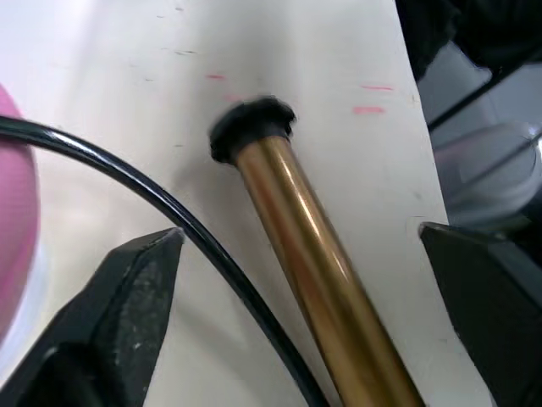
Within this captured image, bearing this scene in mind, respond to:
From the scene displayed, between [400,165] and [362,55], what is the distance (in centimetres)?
9.3

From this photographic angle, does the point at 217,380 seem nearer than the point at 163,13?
Yes

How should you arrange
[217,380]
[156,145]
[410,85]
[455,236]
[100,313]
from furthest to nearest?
[410,85] → [156,145] → [217,380] → [455,236] → [100,313]

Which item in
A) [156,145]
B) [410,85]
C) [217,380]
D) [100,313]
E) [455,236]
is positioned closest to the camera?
[100,313]

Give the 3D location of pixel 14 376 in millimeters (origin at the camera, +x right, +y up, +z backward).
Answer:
(-41, -27, -53)

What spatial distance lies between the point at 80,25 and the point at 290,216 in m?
0.203

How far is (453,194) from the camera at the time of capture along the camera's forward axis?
316 mm

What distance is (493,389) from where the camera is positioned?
6.9cm

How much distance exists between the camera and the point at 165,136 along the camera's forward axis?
18.4cm

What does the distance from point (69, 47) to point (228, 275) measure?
0.186 m

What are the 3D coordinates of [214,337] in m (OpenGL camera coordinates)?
(-0.023, -0.053, -0.137)

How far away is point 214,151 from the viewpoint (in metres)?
0.169

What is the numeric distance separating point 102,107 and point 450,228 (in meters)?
0.188

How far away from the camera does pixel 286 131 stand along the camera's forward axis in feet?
0.544

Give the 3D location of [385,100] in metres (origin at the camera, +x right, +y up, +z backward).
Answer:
(0.074, 0.069, -0.216)

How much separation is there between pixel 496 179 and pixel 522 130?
45 millimetres

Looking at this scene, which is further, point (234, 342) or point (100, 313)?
point (234, 342)

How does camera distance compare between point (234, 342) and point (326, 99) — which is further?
point (326, 99)

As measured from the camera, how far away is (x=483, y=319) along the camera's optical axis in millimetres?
72

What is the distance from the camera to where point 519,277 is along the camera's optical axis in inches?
2.46

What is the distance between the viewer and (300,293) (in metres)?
0.130

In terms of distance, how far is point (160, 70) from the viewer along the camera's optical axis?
0.679ft

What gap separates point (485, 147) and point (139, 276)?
1.057 ft
